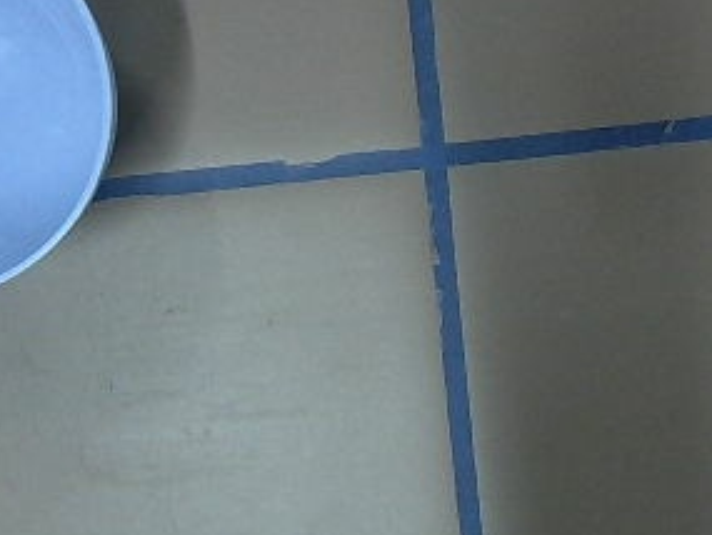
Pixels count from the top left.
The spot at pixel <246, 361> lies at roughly 0.513 m from the camera.
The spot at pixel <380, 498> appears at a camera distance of 0.516 m.
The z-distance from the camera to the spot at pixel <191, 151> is 0.504 m.
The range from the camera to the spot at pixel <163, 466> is 0.520 m.
